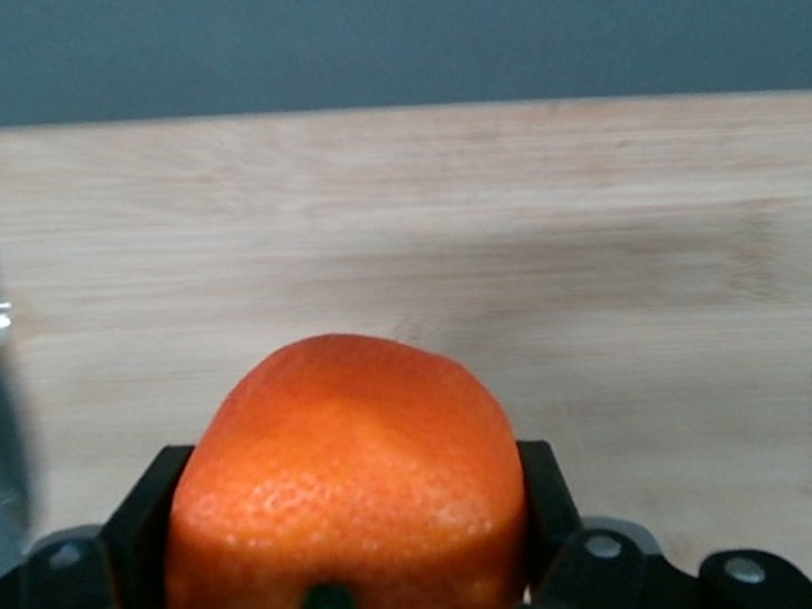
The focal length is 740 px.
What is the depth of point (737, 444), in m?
0.275
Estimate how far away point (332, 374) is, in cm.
13.1
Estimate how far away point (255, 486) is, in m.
0.115
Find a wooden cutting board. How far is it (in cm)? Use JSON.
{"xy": [674, 277], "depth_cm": 26.0}
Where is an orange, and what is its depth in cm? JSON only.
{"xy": [346, 541], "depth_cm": 11.2}
